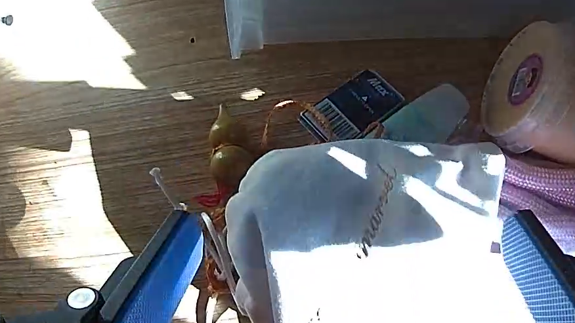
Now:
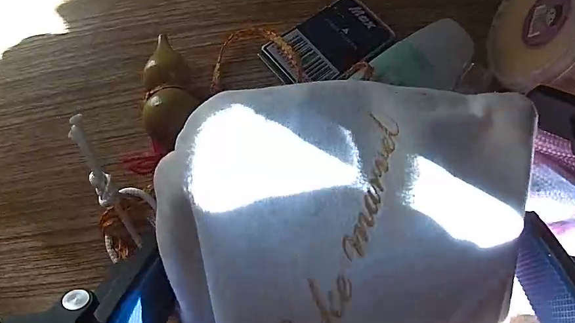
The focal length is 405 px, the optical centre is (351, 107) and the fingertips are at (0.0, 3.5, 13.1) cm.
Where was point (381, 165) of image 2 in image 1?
[383, 199]
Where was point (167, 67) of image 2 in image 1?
[227, 130]
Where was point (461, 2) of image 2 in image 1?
[466, 66]
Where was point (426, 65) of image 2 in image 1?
[427, 123]
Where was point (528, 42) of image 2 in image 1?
[511, 101]
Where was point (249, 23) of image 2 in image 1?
[289, 94]
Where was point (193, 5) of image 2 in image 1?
[245, 79]
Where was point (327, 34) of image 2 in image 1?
[351, 101]
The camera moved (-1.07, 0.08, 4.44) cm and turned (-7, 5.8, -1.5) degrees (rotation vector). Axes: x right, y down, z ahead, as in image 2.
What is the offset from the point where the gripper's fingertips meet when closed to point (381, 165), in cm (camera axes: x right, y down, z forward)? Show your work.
Same point in image 1: (383, 199)
Lens distortion: small
Corrected for the turn = (383, 199) rotated by (7, -5.8, 1.5) degrees = (340, 148)
Shift in x = 340 - 381 = -41 px
Pixels from centre = 340 - 351 = -11 px
Depth = (focal length * move right - pixels from centre * move ahead) / shift = (405 * (-1.07) - (-11) * 4.44) / (-41) = (-433.35 - (-48.84)) / (-41) = -384.51 / (-41) = 9.4 cm
Right of the camera = (x - centre x) * depth / focal length = (381 - 351) * 9.4 / 405 = 0.7 cm
Down from the camera = (y - centre y) * depth / focal length = (165 - 107) * 9.4 / 405 = 1.3 cm
From the fingertips = (right, down, depth) - fingertips = (0.7, 1.3, 9.4) - (0.0, 3.5, 13.1) = (0.7, -2.2, -3.7) cm
Between the fingers? no
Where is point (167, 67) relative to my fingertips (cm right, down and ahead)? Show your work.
Same point in image 1: (227, 130)
Lens distortion: too large to triangulate
Estimated depth ~ 12.3 cm
Right of the camera ~ -6.1 cm
Down from the camera ~ -1.3 cm
From the fingertips = (right, down, depth) - fingertips = (-6.1, -1.3, 12.3) - (0.0, 3.5, 13.1) = (-6.1, -4.8, -0.8) cm
Between the fingers? no
